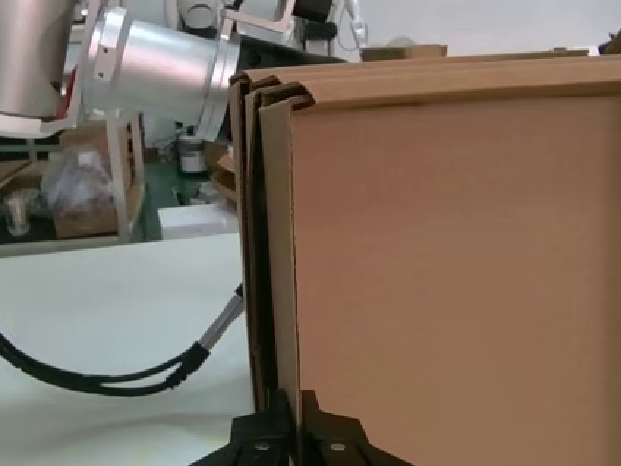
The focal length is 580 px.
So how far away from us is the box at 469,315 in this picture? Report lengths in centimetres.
I'd say 23.9 cm.

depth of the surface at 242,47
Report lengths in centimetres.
The depth is 36.9 cm.

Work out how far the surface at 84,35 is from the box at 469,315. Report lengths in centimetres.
The distance is about 27.0 cm.

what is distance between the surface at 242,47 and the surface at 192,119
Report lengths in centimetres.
5.7 cm or so.

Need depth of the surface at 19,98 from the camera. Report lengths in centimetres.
Depth: 32.4 cm.

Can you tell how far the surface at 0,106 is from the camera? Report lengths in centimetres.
32.0 cm.

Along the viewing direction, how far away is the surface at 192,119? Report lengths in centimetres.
Roughly 37.4 cm from the viewpoint.

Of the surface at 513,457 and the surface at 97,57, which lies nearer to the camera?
The surface at 513,457 is nearer the lens.

